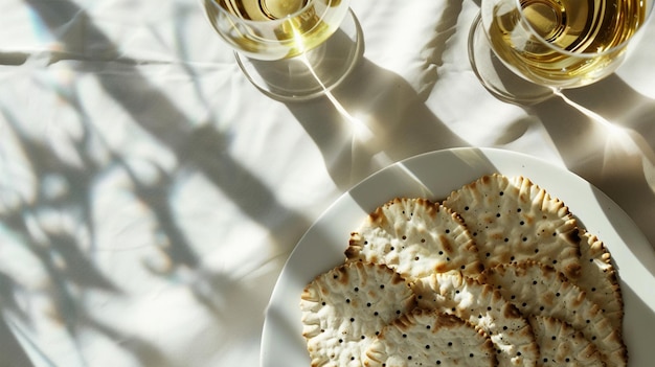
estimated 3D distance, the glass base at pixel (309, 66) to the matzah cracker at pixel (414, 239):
13 cm
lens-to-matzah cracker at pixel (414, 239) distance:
63 cm
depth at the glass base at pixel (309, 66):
66 cm
